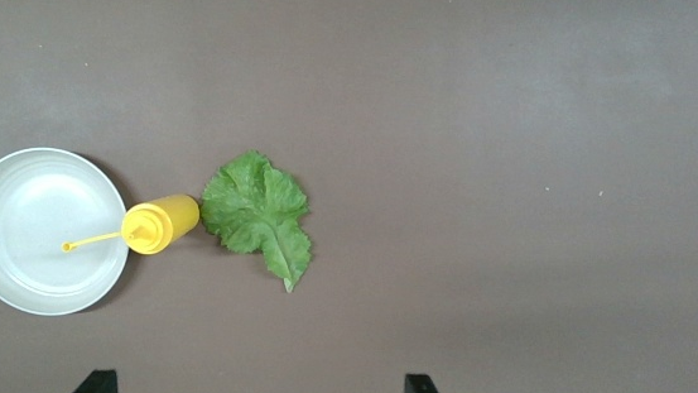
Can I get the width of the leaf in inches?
5.6 inches

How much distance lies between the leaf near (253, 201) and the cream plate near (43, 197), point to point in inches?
10.0 inches

